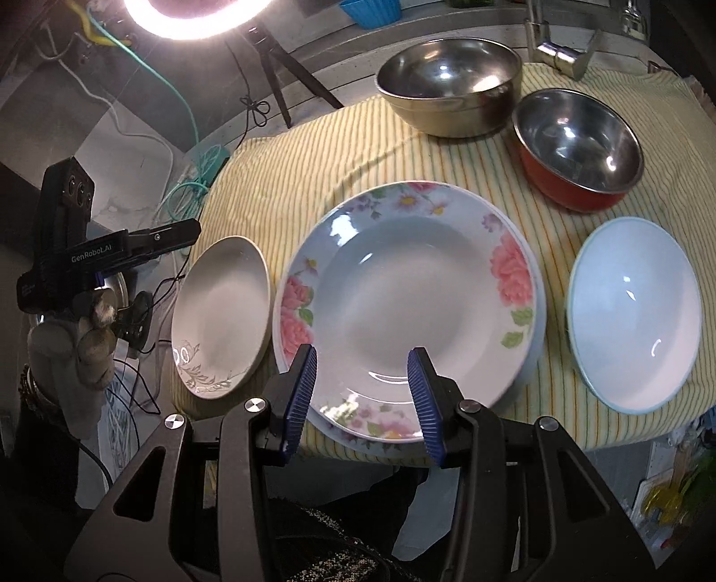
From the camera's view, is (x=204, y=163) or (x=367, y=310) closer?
(x=367, y=310)

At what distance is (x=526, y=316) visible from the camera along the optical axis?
0.13 meters

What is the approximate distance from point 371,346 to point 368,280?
0.172 feet

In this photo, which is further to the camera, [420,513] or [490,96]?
[420,513]

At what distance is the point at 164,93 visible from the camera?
39.0 cm

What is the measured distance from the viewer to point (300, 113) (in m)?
0.45

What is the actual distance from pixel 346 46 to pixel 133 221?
1.866ft

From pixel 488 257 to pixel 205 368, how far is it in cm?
30.6

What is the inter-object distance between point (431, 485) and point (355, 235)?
0.90m

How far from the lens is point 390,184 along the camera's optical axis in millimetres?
198

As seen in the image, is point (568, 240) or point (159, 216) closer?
point (568, 240)

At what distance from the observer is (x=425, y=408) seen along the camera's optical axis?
0.285ft

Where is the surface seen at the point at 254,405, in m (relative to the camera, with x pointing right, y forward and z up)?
(-0.032, 0.074, -0.038)

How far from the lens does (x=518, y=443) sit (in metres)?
0.06

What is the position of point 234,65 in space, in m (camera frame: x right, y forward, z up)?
(-0.244, 0.373, 0.428)

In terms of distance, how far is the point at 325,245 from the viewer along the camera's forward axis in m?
0.22

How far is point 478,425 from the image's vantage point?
0.216 ft

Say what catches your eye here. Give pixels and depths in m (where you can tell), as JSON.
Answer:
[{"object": "floral deep plate", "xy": [411, 304], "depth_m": 0.197}, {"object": "large steel bowl", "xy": [448, 85], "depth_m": 0.228}, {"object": "red steel bowl", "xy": [577, 147], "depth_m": 0.158}, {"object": "pale blue bowl", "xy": [635, 314]}]
